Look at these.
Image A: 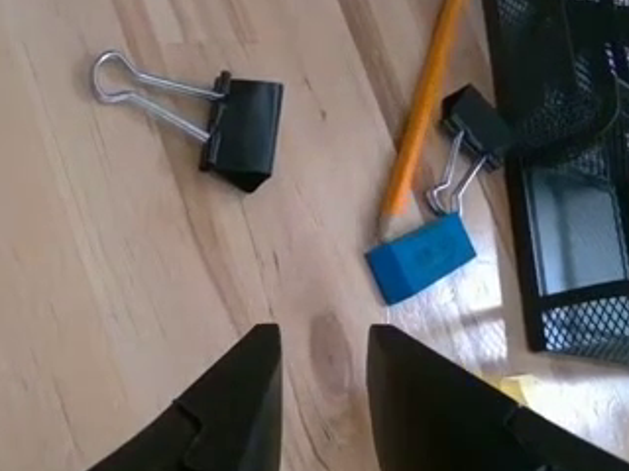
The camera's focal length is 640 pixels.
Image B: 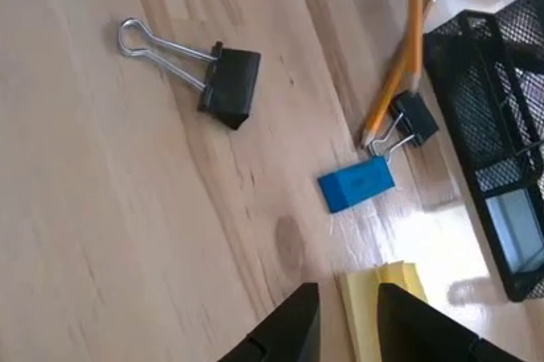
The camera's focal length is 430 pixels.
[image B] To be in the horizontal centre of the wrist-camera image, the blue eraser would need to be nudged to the left.
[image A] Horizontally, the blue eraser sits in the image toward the right.
